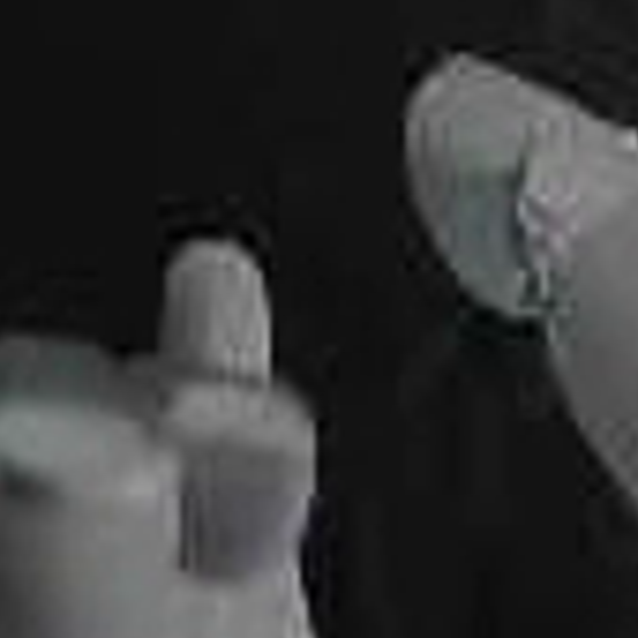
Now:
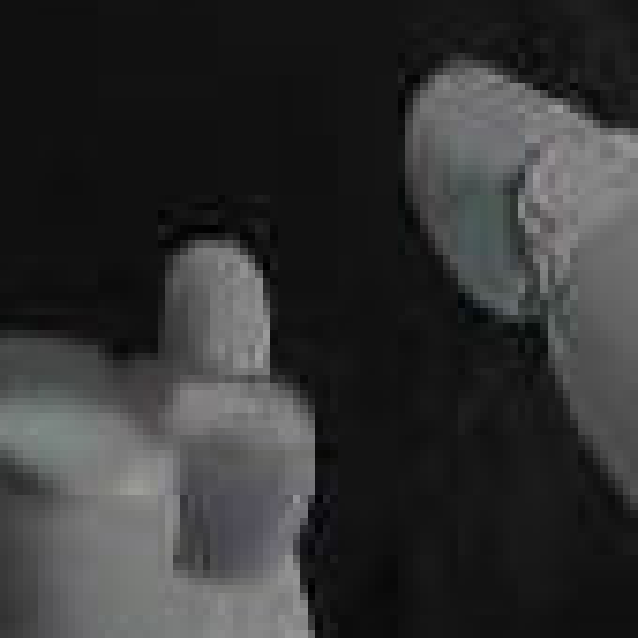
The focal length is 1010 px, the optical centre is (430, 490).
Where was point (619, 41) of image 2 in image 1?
[588, 10]
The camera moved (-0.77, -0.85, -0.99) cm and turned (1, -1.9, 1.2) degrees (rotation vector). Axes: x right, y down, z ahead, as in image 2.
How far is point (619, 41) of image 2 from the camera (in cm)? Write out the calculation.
Same point in image 1: (588, 10)
Lens distortion: too large to triangulate
Depth by eye ≈ 95.2 cm
